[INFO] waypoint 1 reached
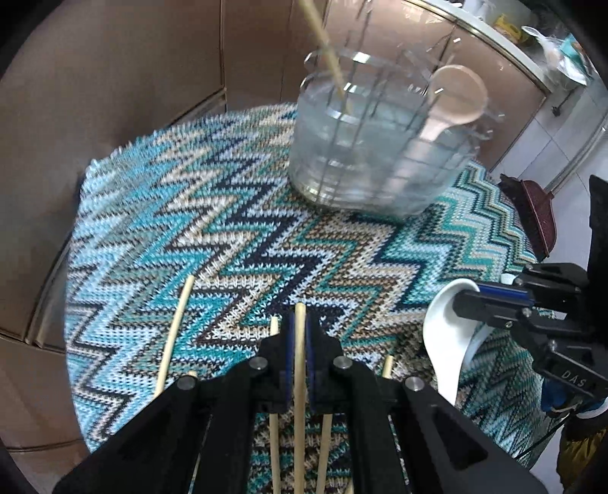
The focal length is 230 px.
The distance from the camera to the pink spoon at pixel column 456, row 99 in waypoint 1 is 12.1 cm.
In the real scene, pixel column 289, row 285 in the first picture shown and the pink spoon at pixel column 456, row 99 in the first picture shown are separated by 20.0 cm, point to point.
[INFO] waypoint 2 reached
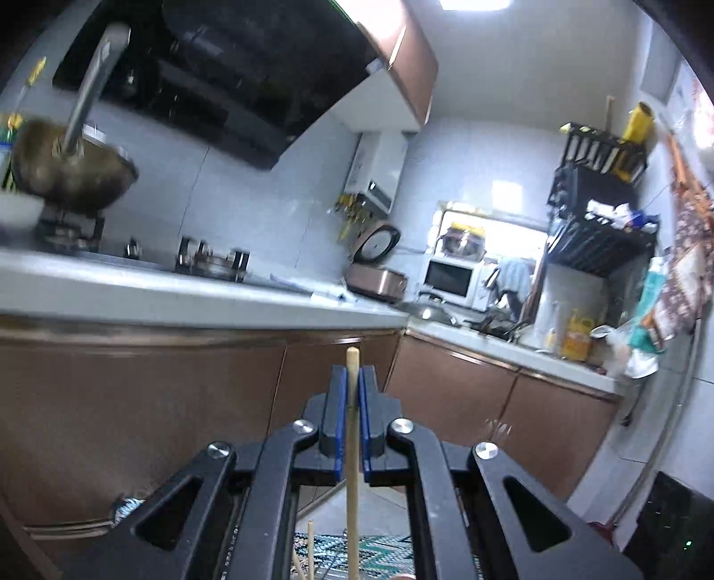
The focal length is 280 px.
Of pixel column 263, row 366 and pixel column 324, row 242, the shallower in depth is pixel column 263, row 366.
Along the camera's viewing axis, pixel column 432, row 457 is 6.8 cm out.
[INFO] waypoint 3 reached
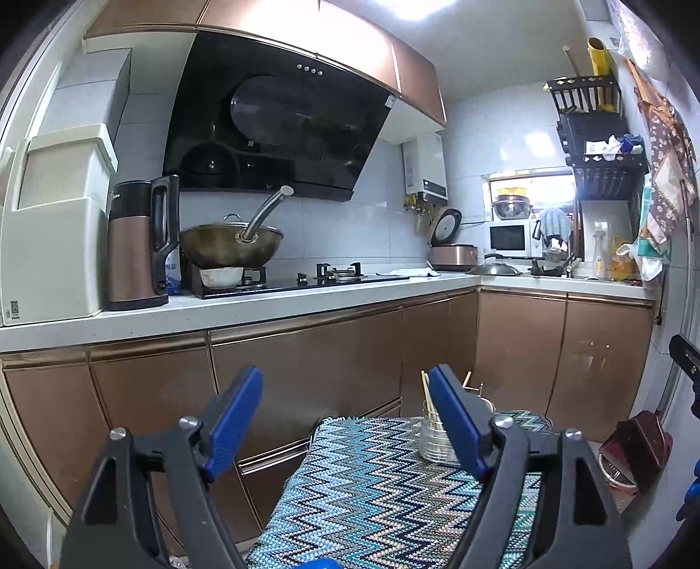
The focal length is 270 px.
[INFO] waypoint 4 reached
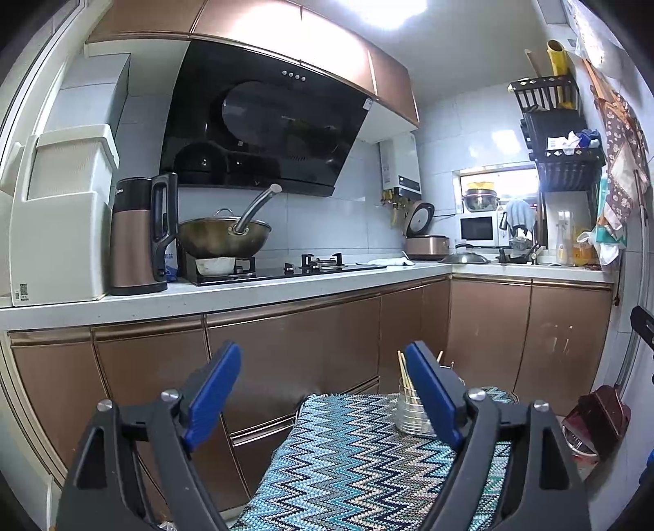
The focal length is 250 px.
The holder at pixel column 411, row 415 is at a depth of 46.2 cm.
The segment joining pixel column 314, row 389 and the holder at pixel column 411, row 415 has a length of 31.1 cm.
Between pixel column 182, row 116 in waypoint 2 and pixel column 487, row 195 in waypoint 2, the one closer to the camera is pixel column 182, row 116 in waypoint 2.
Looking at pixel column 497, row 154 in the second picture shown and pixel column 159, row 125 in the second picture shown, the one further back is pixel column 497, row 154 in the second picture shown.
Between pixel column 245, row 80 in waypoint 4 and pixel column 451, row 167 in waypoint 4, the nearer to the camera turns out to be pixel column 245, row 80 in waypoint 4.
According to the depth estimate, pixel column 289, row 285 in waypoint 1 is 16.6 cm from the camera.
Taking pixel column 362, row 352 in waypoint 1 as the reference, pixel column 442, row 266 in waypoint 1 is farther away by 3.9 cm.
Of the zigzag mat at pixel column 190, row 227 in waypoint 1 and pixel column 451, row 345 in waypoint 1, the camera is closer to pixel column 451, row 345 in waypoint 1.
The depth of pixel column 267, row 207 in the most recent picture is 117.2 cm.
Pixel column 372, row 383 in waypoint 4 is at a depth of 84.4 cm.
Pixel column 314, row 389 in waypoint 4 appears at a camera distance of 68.3 cm.
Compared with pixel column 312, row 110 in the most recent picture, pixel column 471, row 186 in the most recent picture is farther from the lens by 59.7 cm.
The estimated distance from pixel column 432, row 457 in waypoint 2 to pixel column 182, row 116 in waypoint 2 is 91.4 cm.
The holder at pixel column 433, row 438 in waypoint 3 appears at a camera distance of 45.7 cm.
